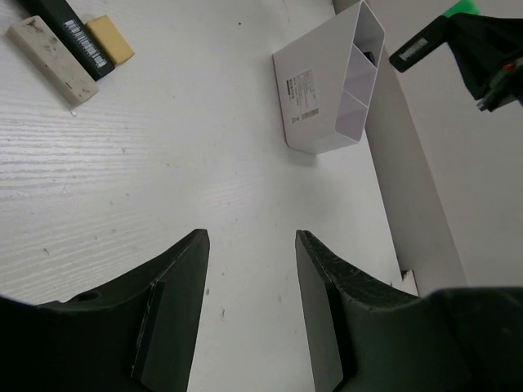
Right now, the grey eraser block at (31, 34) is 19 cm from the gripper tips.
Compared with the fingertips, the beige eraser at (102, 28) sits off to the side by 11 cm left.
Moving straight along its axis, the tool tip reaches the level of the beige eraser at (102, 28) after 16 cm.
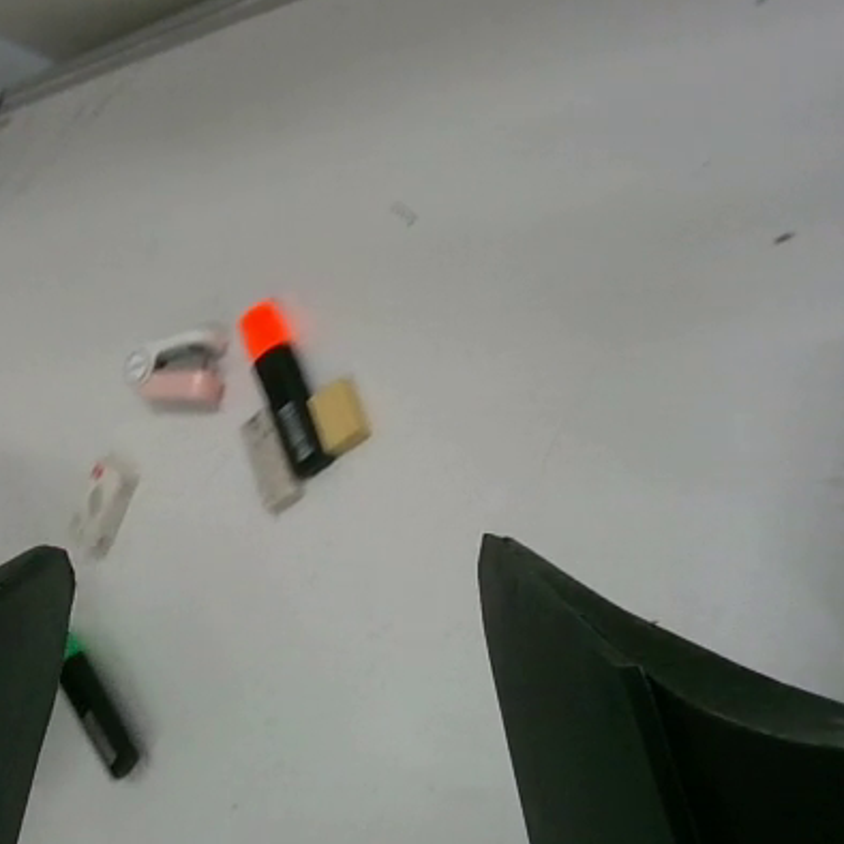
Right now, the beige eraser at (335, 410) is 28 cm from the gripper tips.
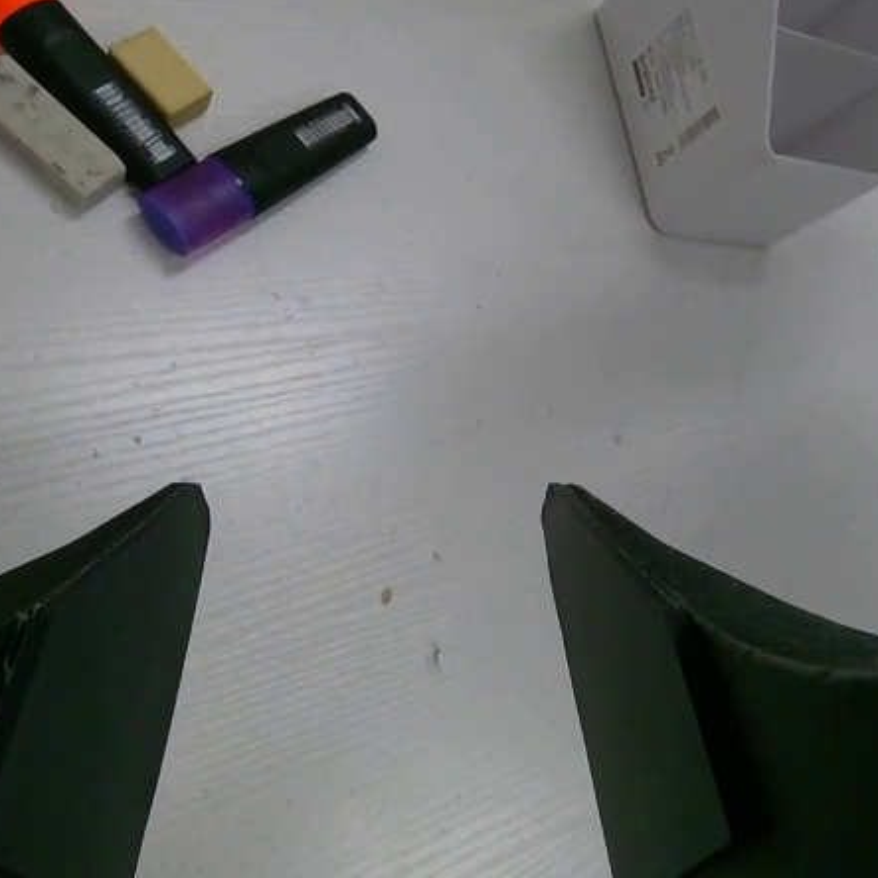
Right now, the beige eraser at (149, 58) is 21 cm from the gripper tips.
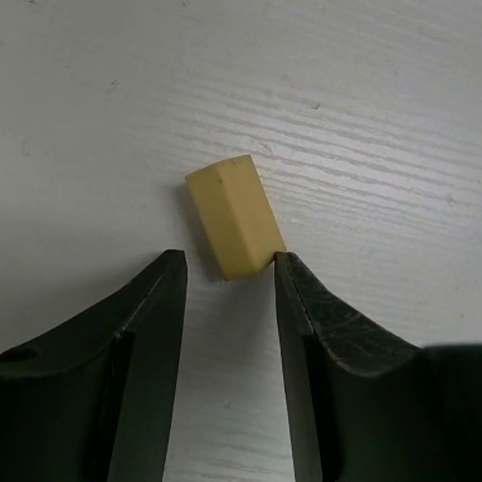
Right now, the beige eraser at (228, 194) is 2 cm from the gripper tips.
